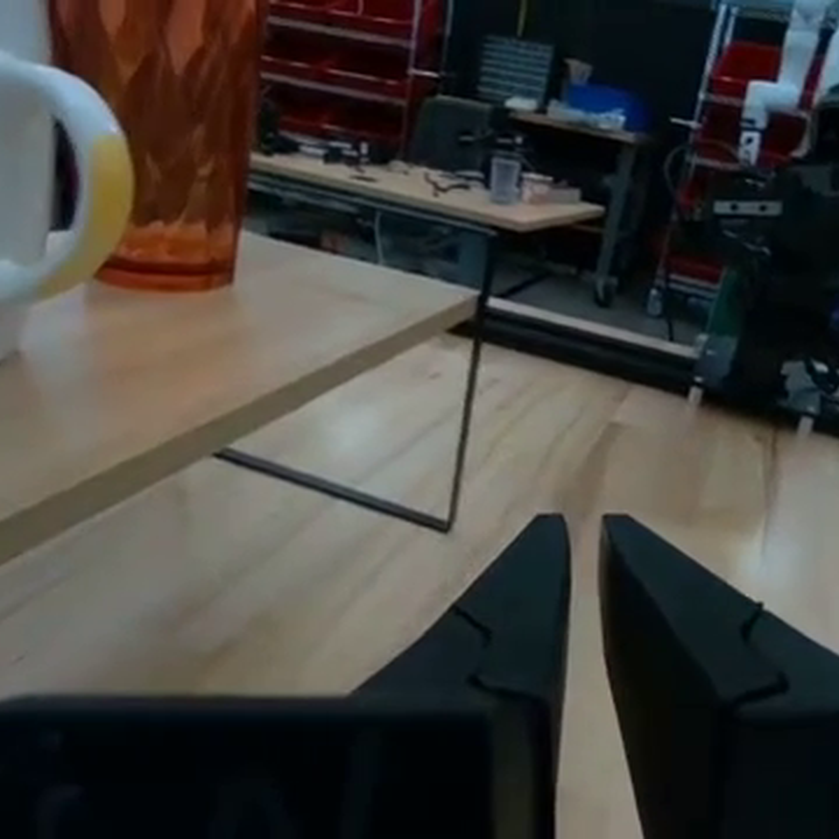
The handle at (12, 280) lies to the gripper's left.
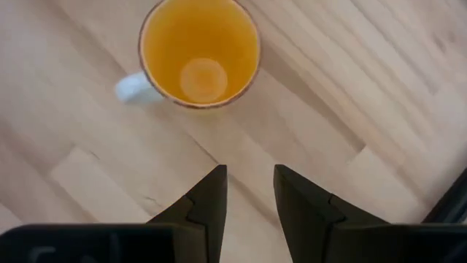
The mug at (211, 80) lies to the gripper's left.
